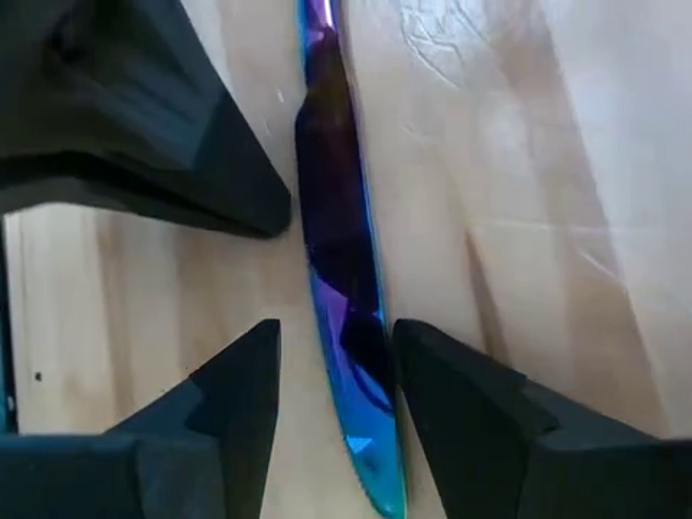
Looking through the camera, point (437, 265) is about ten centimetres away.
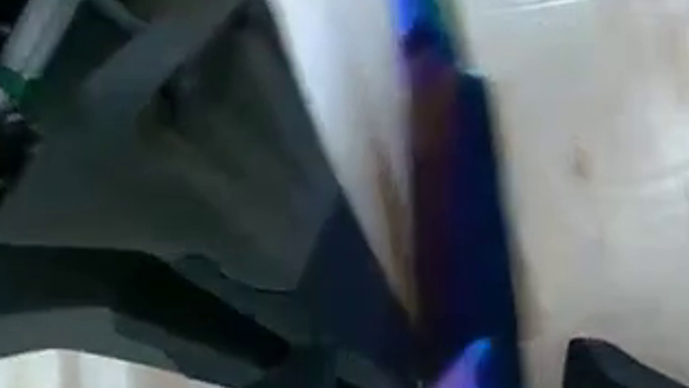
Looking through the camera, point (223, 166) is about ten centimetres away.
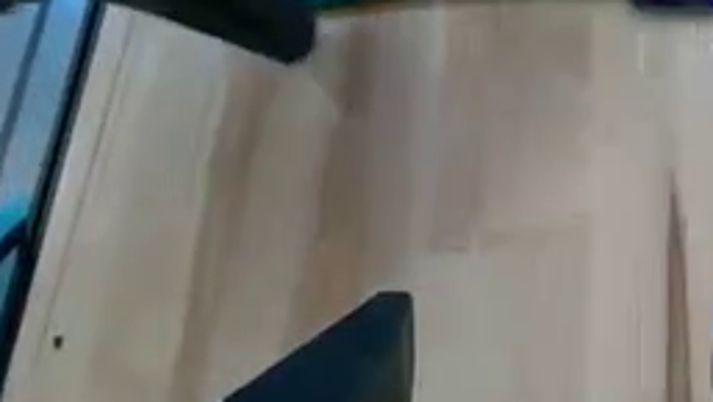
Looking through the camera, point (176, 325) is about twenty-six centimetres away.
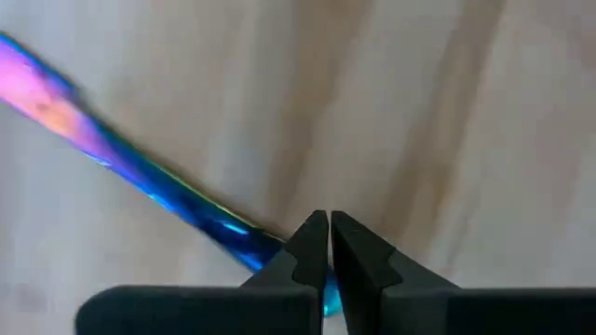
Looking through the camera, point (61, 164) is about twelve centimetres away.
